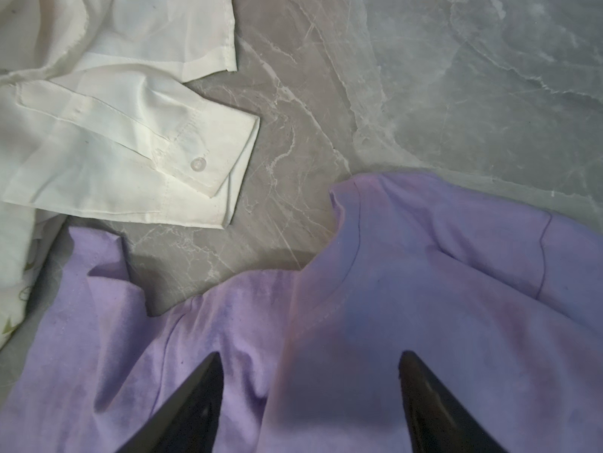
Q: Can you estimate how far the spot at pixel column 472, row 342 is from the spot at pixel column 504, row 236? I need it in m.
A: 0.078 m
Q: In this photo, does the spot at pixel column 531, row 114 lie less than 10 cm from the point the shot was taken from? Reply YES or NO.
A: NO
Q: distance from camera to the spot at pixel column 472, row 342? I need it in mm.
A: 144 mm
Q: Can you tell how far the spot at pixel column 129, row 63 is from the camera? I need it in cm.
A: 22.7 cm
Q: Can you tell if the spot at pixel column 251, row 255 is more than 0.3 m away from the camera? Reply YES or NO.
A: NO
